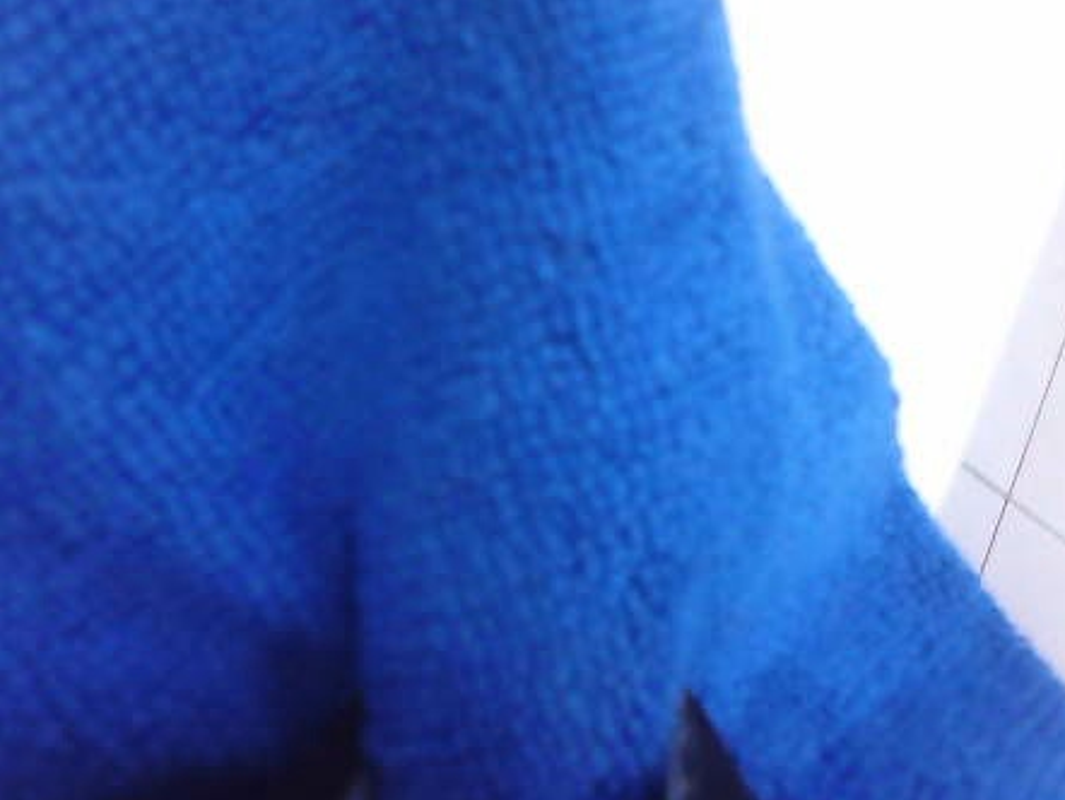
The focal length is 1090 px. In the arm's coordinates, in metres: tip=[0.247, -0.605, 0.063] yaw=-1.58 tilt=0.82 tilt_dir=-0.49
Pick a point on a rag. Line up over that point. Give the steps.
Rag: at (328, 365)
Spot straight below the gripper: (527, 706)
Offset right in the image ≈ -0.020 m
Offset up in the image ≈ 0.028 m
Image right, in the arm's axes = (cos(yaw), sin(yaw)) = (cos(-1.58), sin(-1.58)) = (-0.009, -1.000)
Image up, in the arm's axes = (-sin(yaw), cos(yaw)) = (1.000, -0.009)
Move = offset right × image right + offset up × image up = -0.020 × (-0.009, -1.000) + 0.028 × (1.000, -0.009) = (0.028, 0.020) m
Target = tip + move = (0.247, -0.605) + (0.028, 0.020) = (0.275, -0.585) m
Length of the move = √(0.028² + 0.020²) = 0.034 m
Lined up already (within 0.02 m)? 0.034 ≥ 0.02, so no
